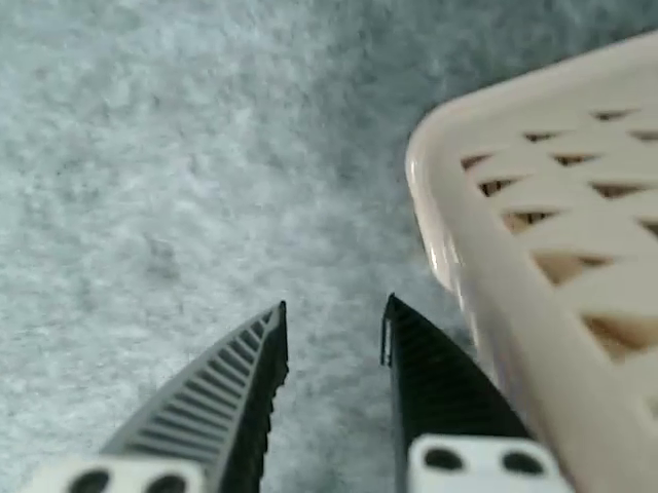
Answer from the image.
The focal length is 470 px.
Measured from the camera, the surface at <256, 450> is 9 centimetres away.
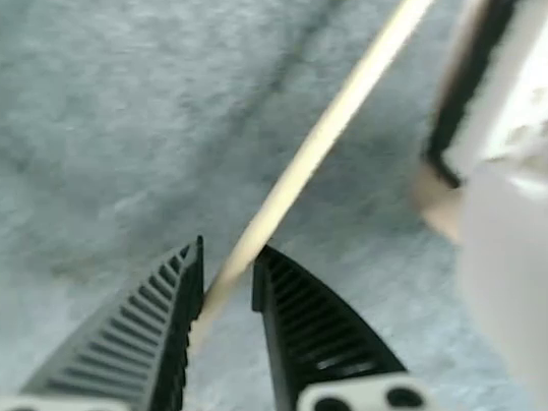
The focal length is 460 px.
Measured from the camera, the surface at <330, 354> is 9 centimetres away.
